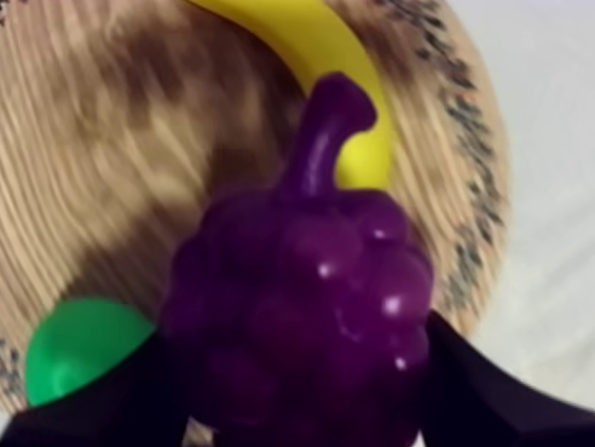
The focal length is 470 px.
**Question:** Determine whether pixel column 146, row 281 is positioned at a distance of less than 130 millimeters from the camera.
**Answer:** no

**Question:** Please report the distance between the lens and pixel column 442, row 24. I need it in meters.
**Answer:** about 0.215 meters

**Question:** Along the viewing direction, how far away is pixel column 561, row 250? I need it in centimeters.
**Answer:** about 25.1 centimeters

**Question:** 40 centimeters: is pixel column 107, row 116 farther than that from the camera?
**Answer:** no

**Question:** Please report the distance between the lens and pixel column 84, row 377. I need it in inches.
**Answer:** about 5.9 inches

